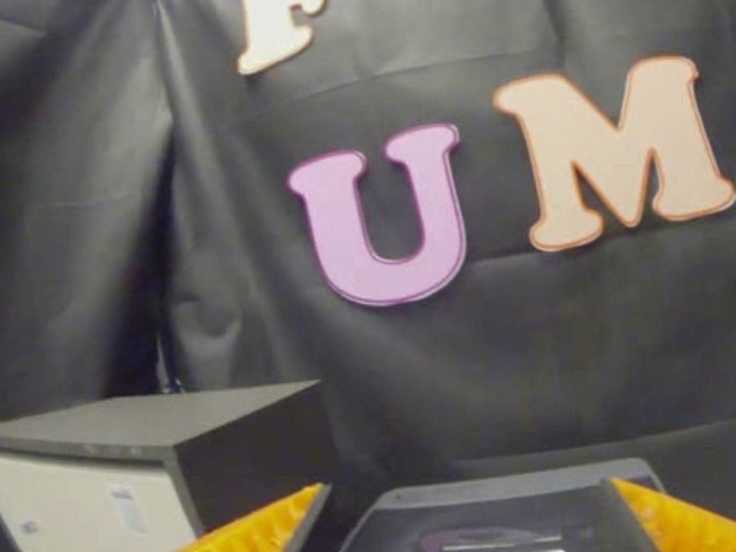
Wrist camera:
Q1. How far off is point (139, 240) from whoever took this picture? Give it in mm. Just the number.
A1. 788

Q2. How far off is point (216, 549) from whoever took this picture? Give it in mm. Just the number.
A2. 107

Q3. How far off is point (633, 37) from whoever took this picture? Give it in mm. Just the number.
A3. 653

